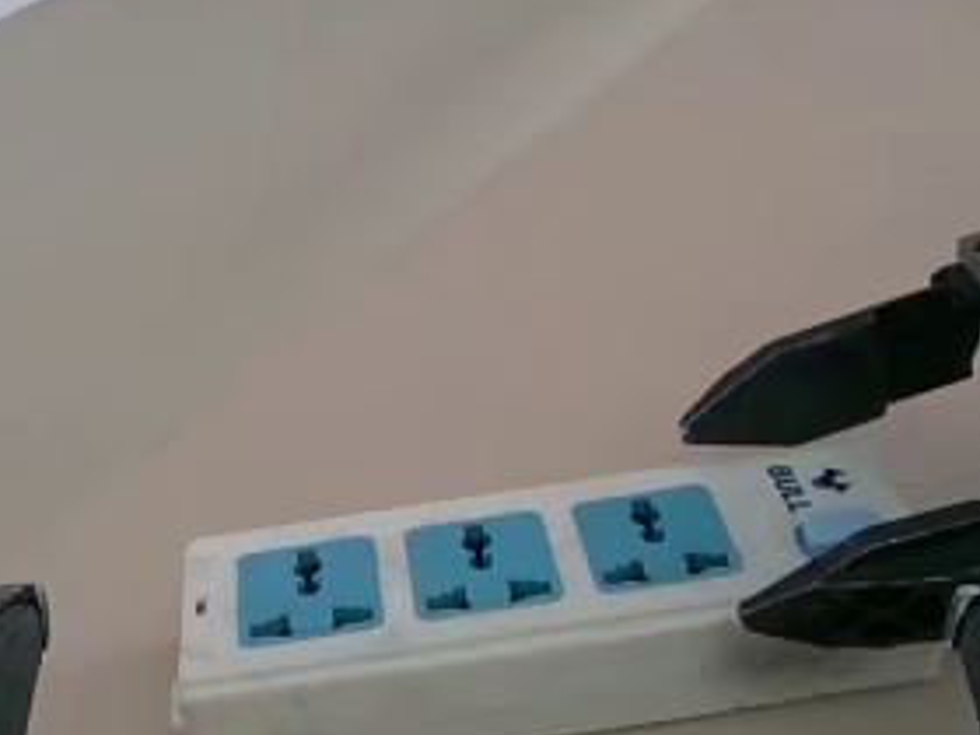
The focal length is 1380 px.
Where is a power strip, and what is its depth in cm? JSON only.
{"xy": [561, 610], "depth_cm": 31.4}
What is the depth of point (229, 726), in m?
0.32
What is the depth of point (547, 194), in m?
0.56
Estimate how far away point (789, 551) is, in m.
0.32
